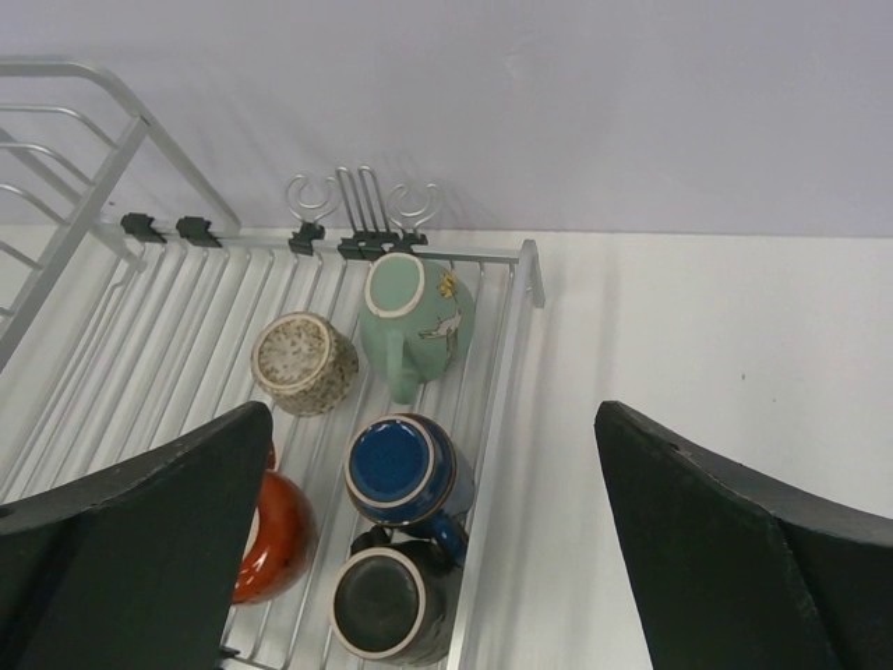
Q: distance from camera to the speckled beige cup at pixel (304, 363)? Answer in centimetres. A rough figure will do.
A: Around 38 cm
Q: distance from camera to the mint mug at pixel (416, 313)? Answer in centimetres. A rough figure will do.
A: Around 36 cm
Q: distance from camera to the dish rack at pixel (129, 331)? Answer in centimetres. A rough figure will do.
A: Around 53 cm
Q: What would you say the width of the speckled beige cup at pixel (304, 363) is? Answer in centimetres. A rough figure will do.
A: Around 8 cm
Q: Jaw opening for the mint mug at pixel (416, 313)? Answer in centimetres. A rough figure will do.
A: Around 8 cm
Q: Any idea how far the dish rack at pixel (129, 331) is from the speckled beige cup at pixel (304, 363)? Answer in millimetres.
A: Around 259 mm
